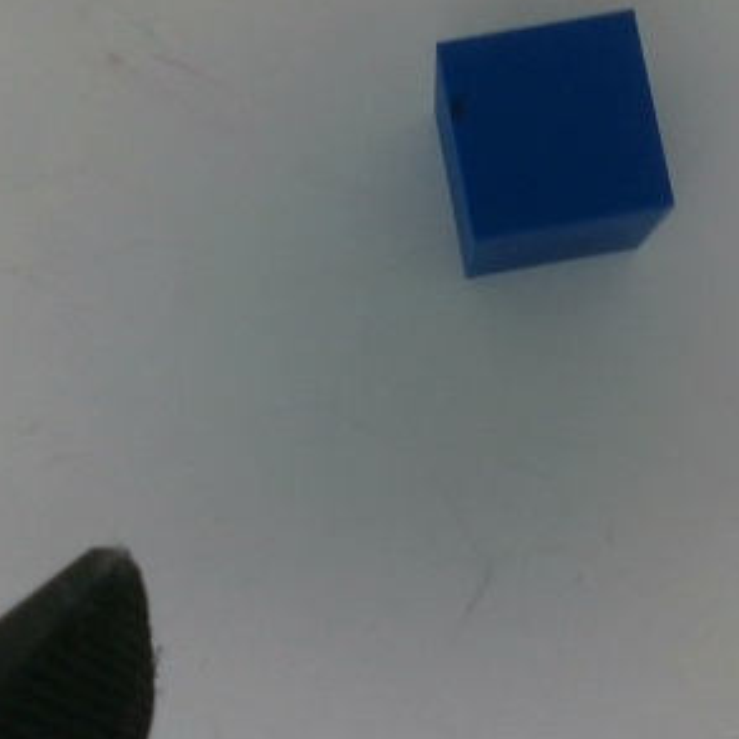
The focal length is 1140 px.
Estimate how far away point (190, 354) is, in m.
0.310
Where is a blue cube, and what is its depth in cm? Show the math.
Position in the image: (546, 107)
Edges: (531, 29), (572, 254)
Size in pixels = √((572 - 531)² + (254 - 29)²) = 229 px
Actual size ≈ 5.7 cm
Distance = focal length × actual size / size in pixels = 1140 × 5.7 / 229 = 28.4 cm
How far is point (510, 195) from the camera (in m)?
0.267
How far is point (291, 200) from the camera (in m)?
0.318
